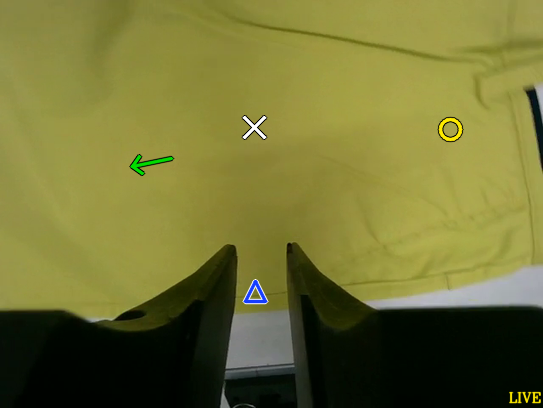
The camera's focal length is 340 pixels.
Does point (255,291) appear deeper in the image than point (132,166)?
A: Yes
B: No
A
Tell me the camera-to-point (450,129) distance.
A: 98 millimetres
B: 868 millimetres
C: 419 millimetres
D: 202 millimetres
D
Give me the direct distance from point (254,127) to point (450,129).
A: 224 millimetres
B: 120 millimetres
B
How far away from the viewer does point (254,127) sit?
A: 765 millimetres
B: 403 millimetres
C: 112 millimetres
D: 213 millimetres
D
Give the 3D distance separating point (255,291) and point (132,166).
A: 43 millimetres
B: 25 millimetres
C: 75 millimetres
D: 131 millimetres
D
